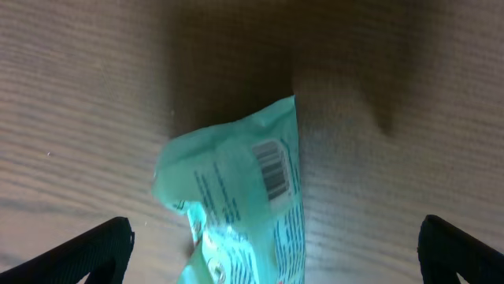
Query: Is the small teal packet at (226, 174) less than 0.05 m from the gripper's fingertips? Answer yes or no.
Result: Yes.
